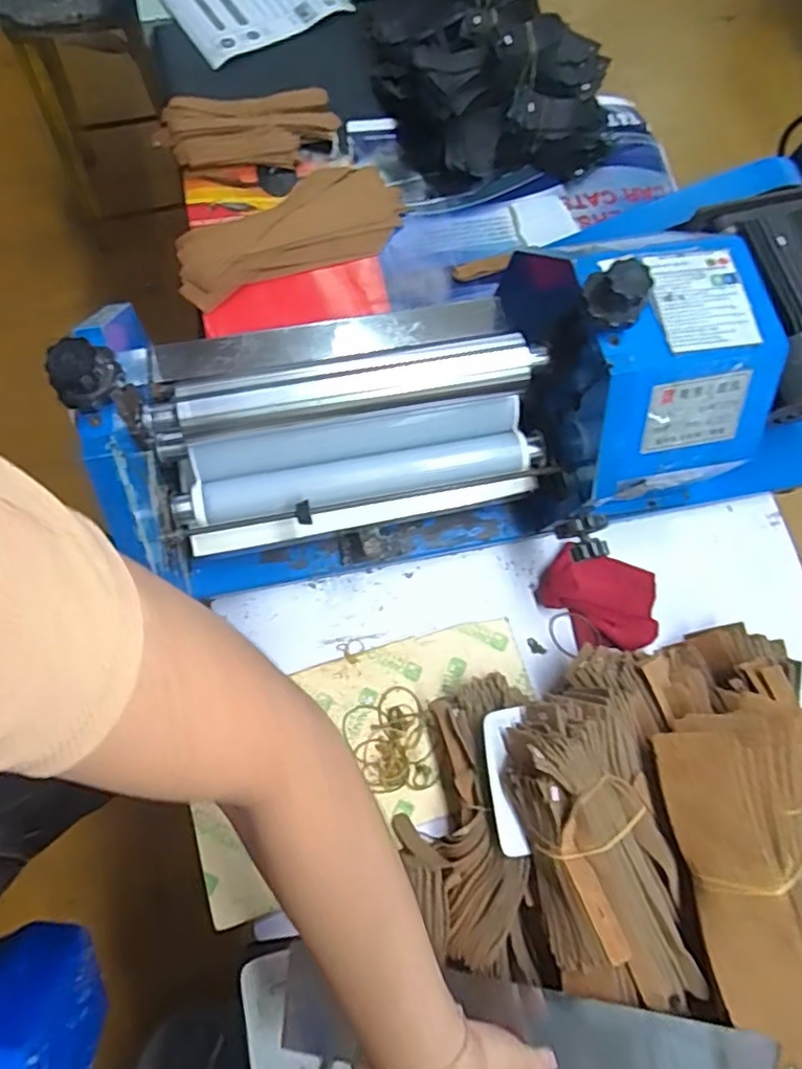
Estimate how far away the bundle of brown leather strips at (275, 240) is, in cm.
69.6
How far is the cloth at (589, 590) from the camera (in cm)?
58.8
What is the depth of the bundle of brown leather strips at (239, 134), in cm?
73.1
